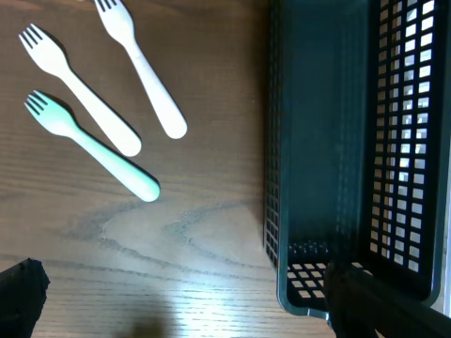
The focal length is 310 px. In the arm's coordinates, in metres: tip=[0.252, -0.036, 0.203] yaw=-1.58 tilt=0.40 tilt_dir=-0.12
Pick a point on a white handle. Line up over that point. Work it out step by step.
White handle: at (114, 126)
Going straight down, the gripper lands at: (170, 189)
Offset right in the picture ≈ -0.057 m
Offset up in the picture ≈ 0.062 m
Picture right, in the arm's axes = (cos(yaw), sin(yaw)) = (cos(-1.58), sin(-1.58)) = (-0.009, -1.000)
Picture up, in the arm's axes = (-sin(yaw), cos(yaw)) = (1.000, -0.009)
Move = offset right · picture right + offset up · picture up = -0.057 · (-0.009, -1.000) + 0.062 · (1.000, -0.009) = (0.063, 0.056) m
Goal = tip + move = (0.252, -0.036) + (0.063, 0.056) = (0.315, 0.020) m
Length of the move = √(0.063² + 0.056²) = 0.084 m
Lined up to begin with (within 0.02 m)? 0.084 ≥ 0.02, so no
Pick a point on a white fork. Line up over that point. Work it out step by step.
White fork: at (44, 51)
Going straight down, the gripper lands at: (170, 189)
Offset right in the picture ≈ -0.121 m
Offset up in the picture ≈ 0.133 m
Picture right, in the arm's axes = (cos(yaw), sin(yaw)) = (cos(-1.58), sin(-1.58)) = (-0.009, -1.000)
Picture up, in the arm's axes = (-sin(yaw), cos(yaw)) = (1.000, -0.009)
Move = offset right · picture right + offset up · picture up = -0.121 · (-0.009, -1.000) + 0.133 · (1.000, -0.009) = (0.134, 0.120) m
Goal = tip + move = (0.252, -0.036) + (0.134, 0.120) = (0.386, 0.084) m
Length of the move = √(0.134² + 0.120²) = 0.180 m
Lined up to begin with (within 0.02 m)? 0.180 ≥ 0.02, so no
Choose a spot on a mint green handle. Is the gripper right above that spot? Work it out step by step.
Mint green handle: at (143, 186)
Going straight down, the gripper lands at: (170, 189)
Offset right in the picture ≈ -0.028 m
Offset up in the picture ≈ 0.004 m
Picture right, in the arm's axes = (cos(yaw), sin(yaw)) = (cos(-1.58), sin(-1.58)) = (-0.009, -1.000)
Picture up, in the arm's axes = (-sin(yaw), cos(yaw)) = (1.000, -0.009)
Move = offset right · picture right + offset up · picture up = -0.028 · (-0.009, -1.000) + 0.004 · (1.000, -0.009) = (0.004, 0.028) m
Goal = tip + move = (0.252, -0.036) + (0.004, 0.028) = (0.256, -0.008) m
Length of the move = √(0.004² + 0.028²) = 0.028 m
Lined up (within 0.02 m)? 0.028 ≥ 0.02, so no
